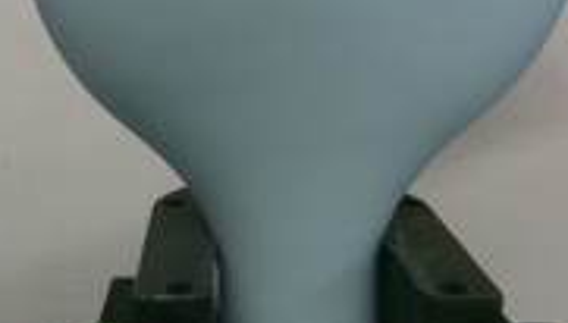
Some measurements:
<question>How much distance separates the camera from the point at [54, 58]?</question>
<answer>9.4 inches</answer>
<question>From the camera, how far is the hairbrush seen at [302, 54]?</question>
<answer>3.3 inches</answer>
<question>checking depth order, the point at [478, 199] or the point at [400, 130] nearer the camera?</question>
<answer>the point at [400, 130]</answer>
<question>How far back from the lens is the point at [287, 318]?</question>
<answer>3.5 inches</answer>
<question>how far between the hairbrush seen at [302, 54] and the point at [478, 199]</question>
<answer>6.6 inches</answer>
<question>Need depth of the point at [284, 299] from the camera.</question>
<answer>3.5 inches</answer>
